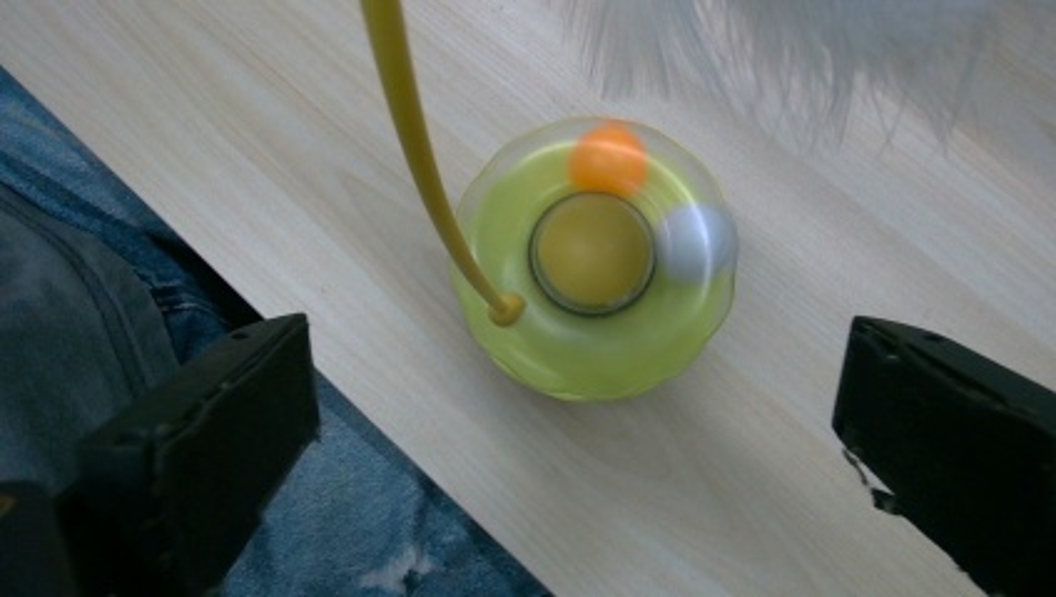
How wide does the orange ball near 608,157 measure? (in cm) 2.3 centimeters.
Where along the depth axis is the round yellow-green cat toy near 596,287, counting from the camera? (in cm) 15.6 centimeters.
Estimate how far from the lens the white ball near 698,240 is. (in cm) 15.6 centimeters.
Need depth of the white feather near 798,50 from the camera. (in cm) 21.6 centimeters.
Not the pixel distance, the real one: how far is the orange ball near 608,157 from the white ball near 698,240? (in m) 0.036 meters.
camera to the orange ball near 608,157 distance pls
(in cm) 16.1 centimeters.
